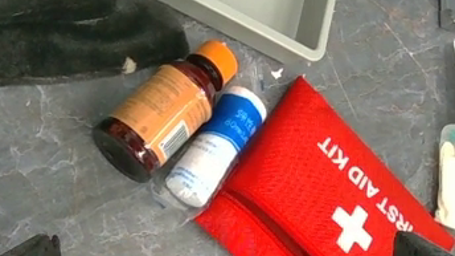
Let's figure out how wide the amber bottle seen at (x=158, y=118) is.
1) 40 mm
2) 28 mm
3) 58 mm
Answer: 1
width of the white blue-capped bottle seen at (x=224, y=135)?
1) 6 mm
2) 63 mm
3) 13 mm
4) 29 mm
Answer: 4
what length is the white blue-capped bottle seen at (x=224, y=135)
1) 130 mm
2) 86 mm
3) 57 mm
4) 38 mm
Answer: 2
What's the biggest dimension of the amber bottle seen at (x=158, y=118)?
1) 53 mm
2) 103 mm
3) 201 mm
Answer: 2
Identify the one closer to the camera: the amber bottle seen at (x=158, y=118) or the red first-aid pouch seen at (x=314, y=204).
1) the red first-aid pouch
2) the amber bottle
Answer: 2
